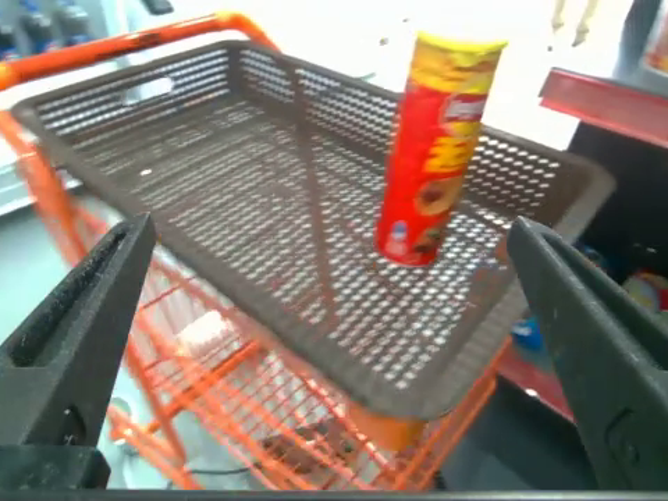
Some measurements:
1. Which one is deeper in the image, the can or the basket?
basket
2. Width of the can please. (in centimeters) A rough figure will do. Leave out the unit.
6
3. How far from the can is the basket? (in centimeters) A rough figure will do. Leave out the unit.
29
